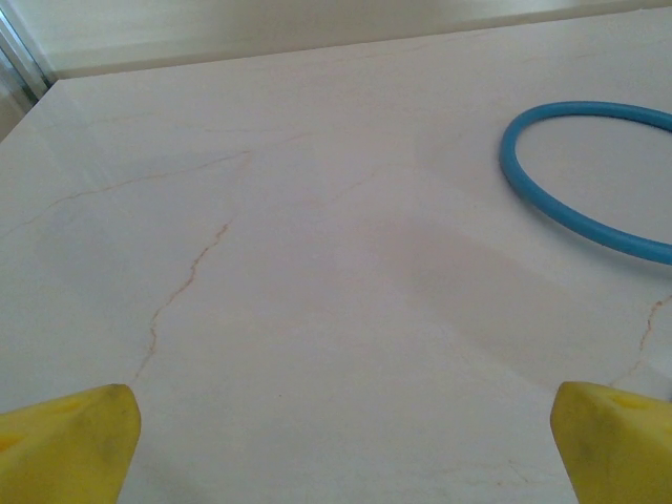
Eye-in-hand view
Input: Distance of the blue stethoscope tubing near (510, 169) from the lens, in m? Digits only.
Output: 0.223
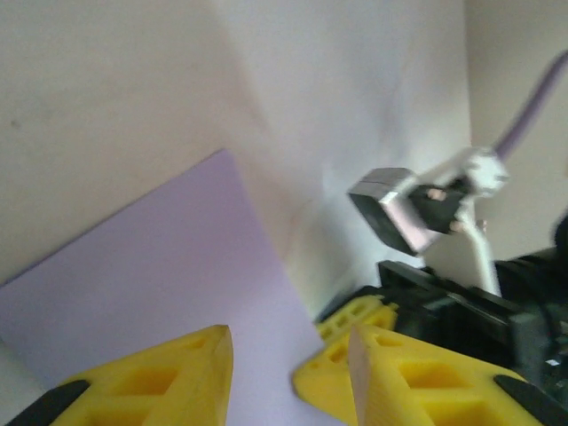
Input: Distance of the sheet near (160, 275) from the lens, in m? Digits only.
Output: 0.130
